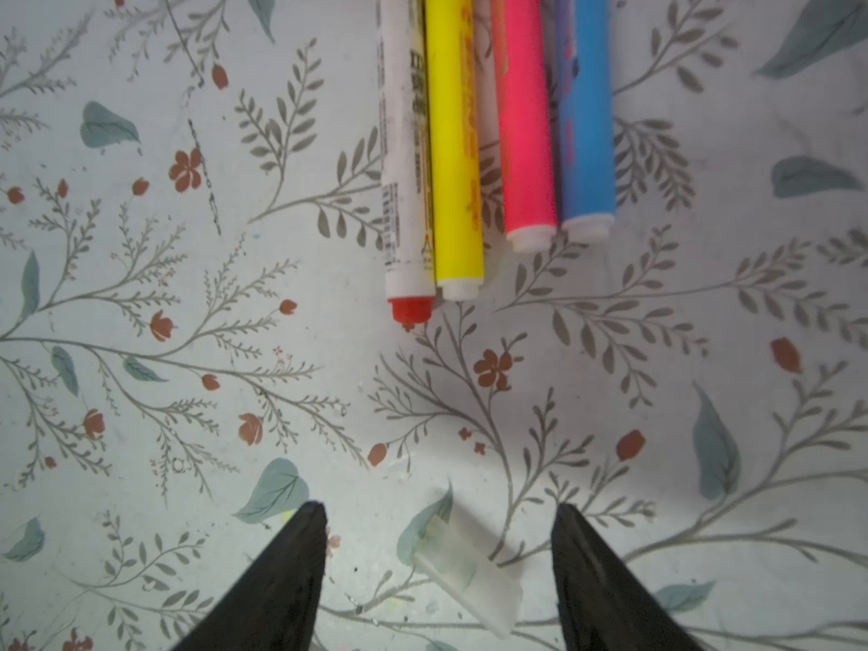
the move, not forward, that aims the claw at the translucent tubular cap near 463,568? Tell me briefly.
I'd say 1.0 cm to the right and 4.2 cm down.
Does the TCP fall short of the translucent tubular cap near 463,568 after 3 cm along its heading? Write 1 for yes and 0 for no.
0
